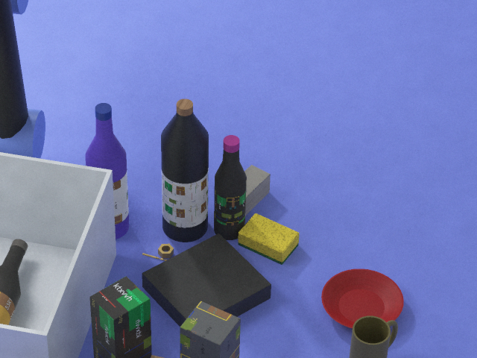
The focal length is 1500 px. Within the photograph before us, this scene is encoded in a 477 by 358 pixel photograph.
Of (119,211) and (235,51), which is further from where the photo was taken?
(235,51)

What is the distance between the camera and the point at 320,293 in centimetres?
278.2

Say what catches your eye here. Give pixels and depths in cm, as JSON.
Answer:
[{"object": "nut", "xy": [165, 247], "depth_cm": 284.9}, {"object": "sponge", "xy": [268, 239], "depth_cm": 283.4}]

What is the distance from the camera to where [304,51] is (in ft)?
10.836

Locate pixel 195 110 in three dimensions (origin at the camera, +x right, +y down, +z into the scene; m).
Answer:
(-0.090, -0.145, 3.153)

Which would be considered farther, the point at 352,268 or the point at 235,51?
the point at 235,51

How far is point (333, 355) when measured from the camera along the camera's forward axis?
8.775 ft

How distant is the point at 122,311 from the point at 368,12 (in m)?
1.217

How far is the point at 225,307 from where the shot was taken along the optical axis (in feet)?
8.853

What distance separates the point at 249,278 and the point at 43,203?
406mm

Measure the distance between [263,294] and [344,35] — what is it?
0.827 meters

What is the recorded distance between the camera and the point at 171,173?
2756 millimetres

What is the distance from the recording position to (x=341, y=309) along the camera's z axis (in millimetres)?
2750

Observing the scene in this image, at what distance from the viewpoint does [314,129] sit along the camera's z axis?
3.116m

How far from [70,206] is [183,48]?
66.0cm

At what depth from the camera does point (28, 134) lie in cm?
281.6

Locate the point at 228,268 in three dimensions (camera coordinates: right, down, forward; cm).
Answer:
(-1.9, 16.5, 276.9)

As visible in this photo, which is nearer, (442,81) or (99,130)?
(99,130)
